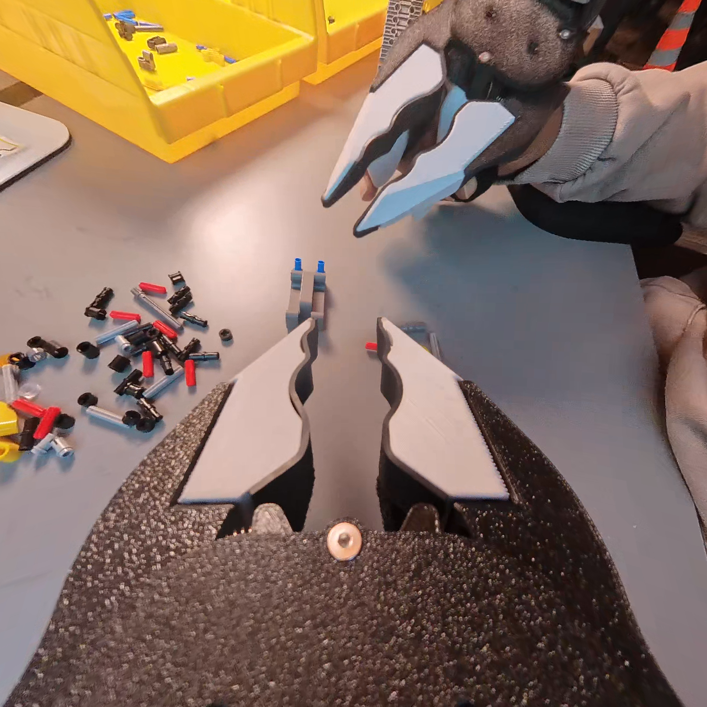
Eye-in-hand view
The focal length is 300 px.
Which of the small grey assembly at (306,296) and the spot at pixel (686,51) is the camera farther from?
The spot at pixel (686,51)
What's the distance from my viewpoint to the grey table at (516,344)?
21.8 cm
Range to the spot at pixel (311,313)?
19.1 cm
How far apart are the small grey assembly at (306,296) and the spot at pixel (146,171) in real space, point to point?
19.5 cm
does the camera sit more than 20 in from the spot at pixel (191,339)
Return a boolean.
False
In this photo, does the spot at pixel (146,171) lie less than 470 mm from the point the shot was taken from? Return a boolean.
True
